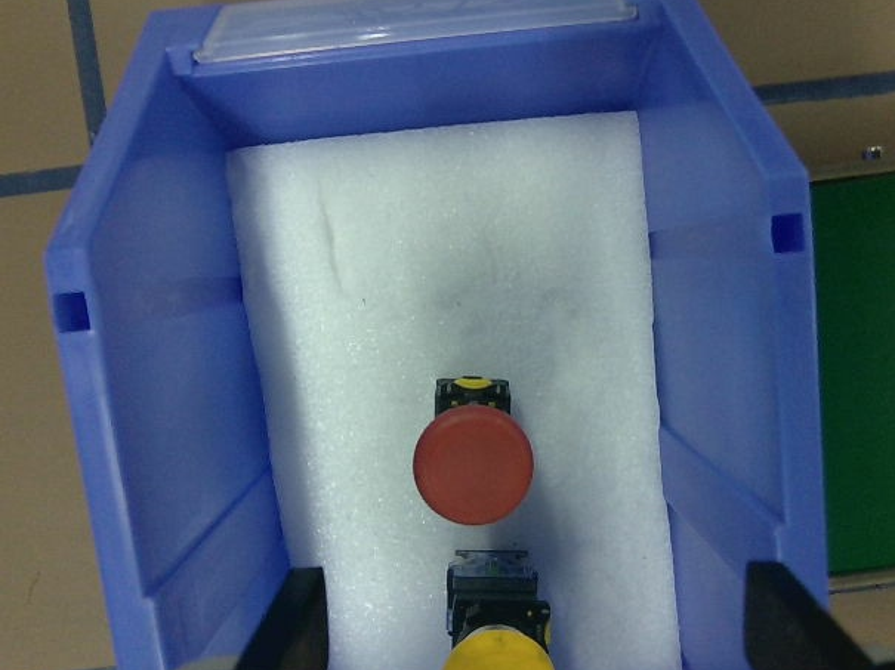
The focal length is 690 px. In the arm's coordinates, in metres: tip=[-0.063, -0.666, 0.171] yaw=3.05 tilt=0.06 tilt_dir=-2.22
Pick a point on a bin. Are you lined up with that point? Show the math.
Bin: pixel (148, 349)
Going straight down, the gripper lands at: (511, 504)
Error right in the picture ≈ -0.110 m
Error up in the picture ≈ 0.053 m
Picture right, in the arm's axes = (cos(yaw), sin(yaw)) = (cos(3.05), sin(3.05)) = (-0.996, 0.091)
Picture up, in the arm's axes = (-sin(yaw), cos(yaw)) = (-0.091, -0.996)
Move = error right · picture right + error up · picture up = -0.110 · (-0.996, 0.091) + 0.053 · (-0.091, -0.996) = (0.105, -0.063) m
Goal = tip + move = (-0.063, -0.666) + (0.105, -0.063) = (0.042, -0.729) m
Length of the move = √(0.105² + (-0.063)²) = 0.122 m
Lined up (within 0.02 m)? 0.122 ≥ 0.02, so no
